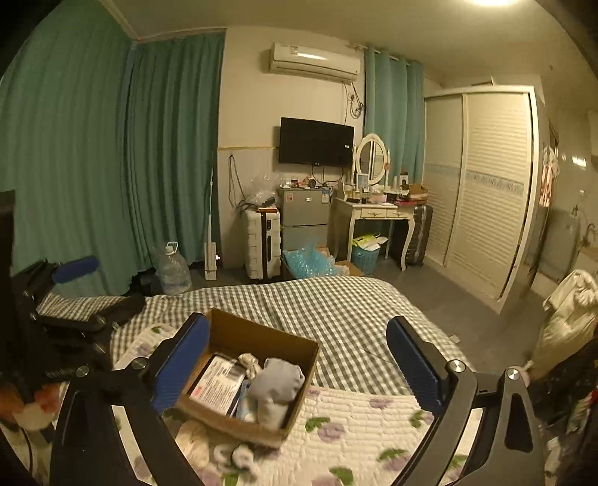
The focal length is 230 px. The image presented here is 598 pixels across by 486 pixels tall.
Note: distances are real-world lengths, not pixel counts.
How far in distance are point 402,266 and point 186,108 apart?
2.64 meters

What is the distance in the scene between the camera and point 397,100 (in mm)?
1957

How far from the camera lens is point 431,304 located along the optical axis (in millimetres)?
1669

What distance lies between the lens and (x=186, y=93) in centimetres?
154.1

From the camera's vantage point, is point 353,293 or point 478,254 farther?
point 478,254

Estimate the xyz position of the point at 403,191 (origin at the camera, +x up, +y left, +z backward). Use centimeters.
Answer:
(59.4, -105.2, -208.5)

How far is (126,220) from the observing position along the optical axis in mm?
1691

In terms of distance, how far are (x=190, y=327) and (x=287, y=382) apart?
262 mm

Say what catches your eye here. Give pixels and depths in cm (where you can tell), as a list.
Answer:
- checked sheet [336, 307]: 60.3 cm
- small fridge [305, 217]: 185.6 cm
- white suitcase [262, 243]: 181.3 cm
- dressing table [374, 217]: 196.9 cm
- small cream sock [249, 361]: 35.4 cm
- water jug [174, 269]

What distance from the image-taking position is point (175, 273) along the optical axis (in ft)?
5.00

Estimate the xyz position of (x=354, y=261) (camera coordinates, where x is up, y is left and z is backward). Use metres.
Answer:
(-0.102, -0.528, -2.110)

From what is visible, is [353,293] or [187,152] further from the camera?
[187,152]

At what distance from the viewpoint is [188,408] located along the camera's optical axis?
0.871 feet

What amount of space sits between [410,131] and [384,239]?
51.20 inches

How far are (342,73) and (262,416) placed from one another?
245.7cm

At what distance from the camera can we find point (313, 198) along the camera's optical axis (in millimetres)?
1830

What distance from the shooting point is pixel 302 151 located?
1.96m

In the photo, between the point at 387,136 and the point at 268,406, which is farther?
the point at 387,136
